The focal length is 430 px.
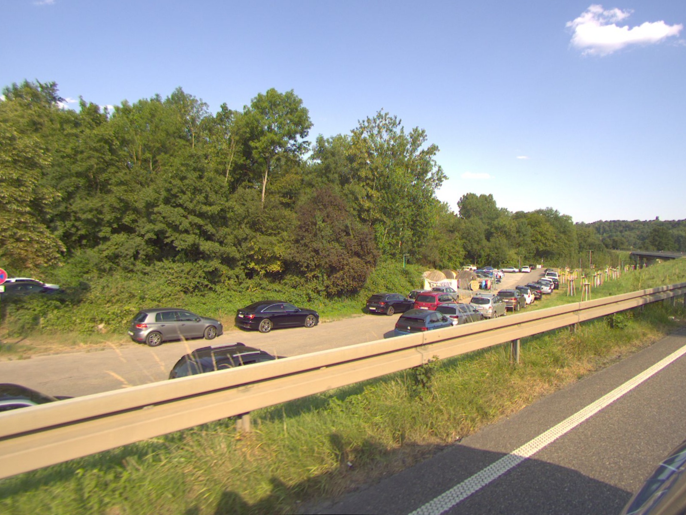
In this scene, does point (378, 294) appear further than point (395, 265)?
No

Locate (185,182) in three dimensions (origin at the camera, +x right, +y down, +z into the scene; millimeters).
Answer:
(-10193, -4676, 27202)

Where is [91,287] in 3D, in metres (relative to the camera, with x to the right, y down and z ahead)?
(-13.34, 1.52, 22.20)

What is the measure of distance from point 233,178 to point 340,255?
21864 millimetres

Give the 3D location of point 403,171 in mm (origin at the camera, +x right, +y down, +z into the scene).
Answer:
(6861, -9436, 48561)

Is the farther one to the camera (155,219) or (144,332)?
(155,219)

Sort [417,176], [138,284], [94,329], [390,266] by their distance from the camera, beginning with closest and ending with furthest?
[94,329] < [138,284] < [390,266] < [417,176]

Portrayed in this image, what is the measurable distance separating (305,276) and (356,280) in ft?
13.0

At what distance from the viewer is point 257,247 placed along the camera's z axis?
3045cm

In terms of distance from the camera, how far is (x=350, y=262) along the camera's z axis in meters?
30.9

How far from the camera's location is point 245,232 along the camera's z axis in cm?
3312

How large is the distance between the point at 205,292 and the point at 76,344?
12795 millimetres

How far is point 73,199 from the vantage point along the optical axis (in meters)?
29.1

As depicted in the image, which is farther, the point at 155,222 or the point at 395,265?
the point at 395,265

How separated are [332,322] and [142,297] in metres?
10.6

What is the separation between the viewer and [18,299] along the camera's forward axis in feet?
65.2

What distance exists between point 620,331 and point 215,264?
82.0ft

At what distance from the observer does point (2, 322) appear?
1906 centimetres

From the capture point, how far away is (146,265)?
30.2 metres

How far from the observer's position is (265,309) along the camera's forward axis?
72.7 ft

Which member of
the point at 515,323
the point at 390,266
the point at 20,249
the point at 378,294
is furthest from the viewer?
the point at 390,266

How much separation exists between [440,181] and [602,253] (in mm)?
23599

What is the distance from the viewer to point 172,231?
2754 cm
